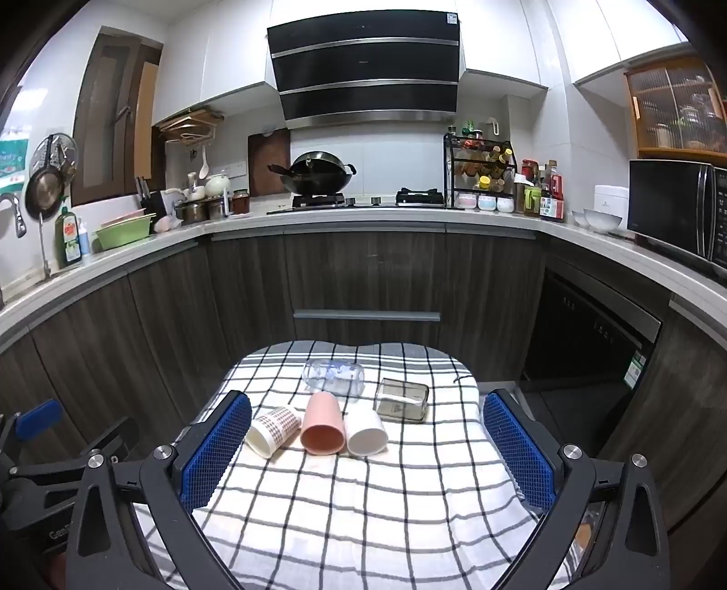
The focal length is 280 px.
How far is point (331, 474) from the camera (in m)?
0.39
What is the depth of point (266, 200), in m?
1.47
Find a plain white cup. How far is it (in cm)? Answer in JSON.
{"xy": [366, 430], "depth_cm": 40.6}
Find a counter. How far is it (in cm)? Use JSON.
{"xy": [364, 218], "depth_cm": 92.5}
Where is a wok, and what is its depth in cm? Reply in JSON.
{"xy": [318, 177], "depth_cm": 106.1}
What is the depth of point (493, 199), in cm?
110.0
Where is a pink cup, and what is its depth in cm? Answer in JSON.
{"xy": [321, 423], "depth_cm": 40.8}
